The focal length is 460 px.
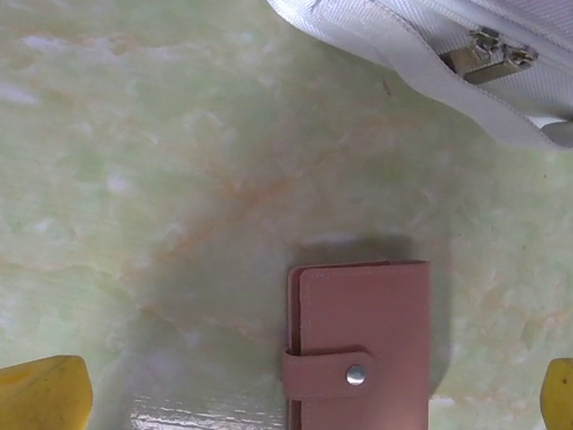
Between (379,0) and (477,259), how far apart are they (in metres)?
0.168

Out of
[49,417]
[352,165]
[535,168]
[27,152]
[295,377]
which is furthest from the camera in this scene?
[535,168]

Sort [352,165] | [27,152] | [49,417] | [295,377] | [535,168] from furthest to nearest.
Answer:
[535,168] → [352,165] → [295,377] → [27,152] → [49,417]

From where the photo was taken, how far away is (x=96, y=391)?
0.212 meters

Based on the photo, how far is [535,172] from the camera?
280mm

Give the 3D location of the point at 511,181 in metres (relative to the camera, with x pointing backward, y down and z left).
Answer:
(-0.274, -0.021, -0.139)

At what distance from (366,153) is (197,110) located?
91 mm

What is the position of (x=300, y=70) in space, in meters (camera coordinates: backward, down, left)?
(-0.231, -0.074, -0.007)

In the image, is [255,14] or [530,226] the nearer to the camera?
[255,14]

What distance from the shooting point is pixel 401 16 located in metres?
0.176

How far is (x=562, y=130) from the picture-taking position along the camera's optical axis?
0.219 m

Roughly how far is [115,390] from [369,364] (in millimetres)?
122

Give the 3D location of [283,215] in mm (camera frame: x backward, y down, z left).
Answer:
(-233, 0, 1)

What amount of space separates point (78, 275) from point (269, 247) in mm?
88

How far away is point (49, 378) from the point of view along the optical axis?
0.276ft

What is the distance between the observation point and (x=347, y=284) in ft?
0.737

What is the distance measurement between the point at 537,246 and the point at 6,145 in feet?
0.976

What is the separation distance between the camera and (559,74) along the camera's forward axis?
0.179 m

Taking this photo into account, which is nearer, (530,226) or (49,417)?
(49,417)

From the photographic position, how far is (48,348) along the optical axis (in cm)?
20.5

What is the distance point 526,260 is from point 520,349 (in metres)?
0.058

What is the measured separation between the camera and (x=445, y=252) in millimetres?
263

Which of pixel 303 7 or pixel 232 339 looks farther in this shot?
pixel 232 339
